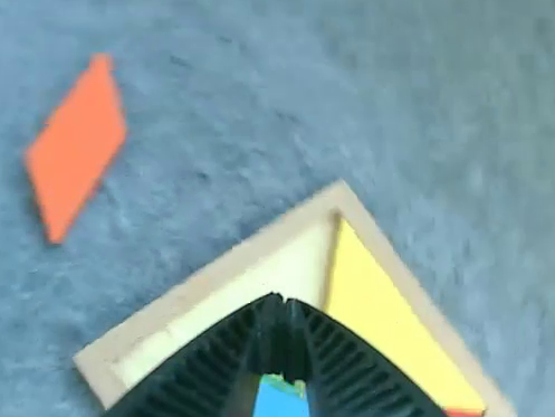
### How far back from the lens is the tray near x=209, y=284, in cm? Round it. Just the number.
19

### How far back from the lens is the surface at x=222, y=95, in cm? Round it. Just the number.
21

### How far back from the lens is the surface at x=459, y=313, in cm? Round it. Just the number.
21

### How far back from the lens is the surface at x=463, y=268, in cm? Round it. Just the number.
21

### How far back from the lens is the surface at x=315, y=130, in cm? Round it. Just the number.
22

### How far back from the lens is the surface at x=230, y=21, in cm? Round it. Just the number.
22

